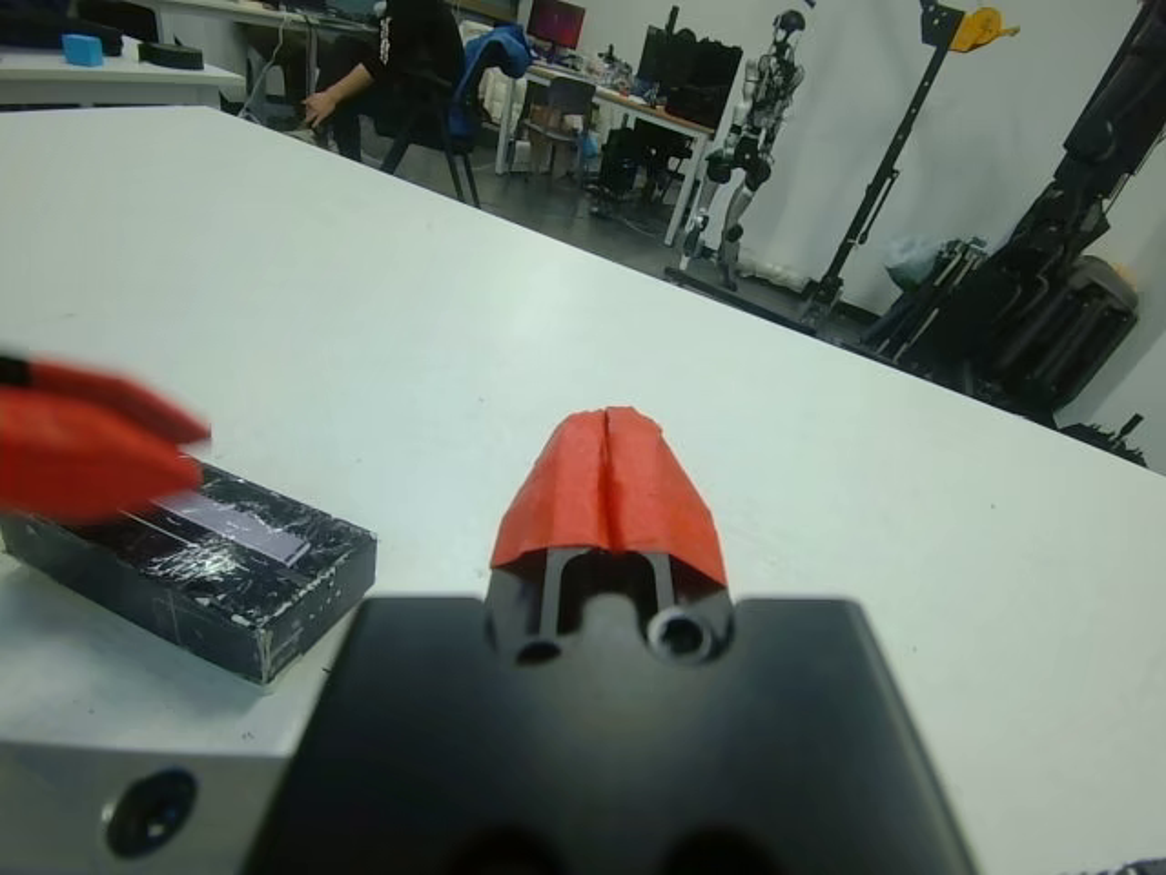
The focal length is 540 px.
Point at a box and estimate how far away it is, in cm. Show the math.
Position in the image: (237, 573)
Edge pixels: (150, 630), (221, 472)
Apparent size = sqrt((221 - 150)^2 + (630 - 472)^2) = 173 px
Physical size ≈ 5.7 cm
Depth = focal length * physical size / apparent size = 540 * 5.7 / 173 = 17.8 cm
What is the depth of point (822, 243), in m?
2.823
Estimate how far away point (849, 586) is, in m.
0.290
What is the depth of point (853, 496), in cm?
35.9
